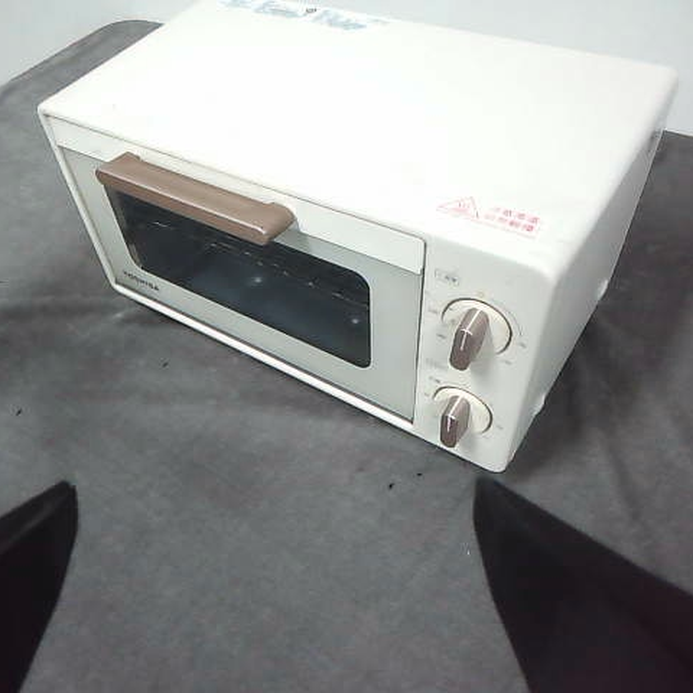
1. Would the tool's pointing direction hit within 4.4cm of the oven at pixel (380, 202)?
no
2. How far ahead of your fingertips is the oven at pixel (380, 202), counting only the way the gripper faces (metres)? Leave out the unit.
0.238
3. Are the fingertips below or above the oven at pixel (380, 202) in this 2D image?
below
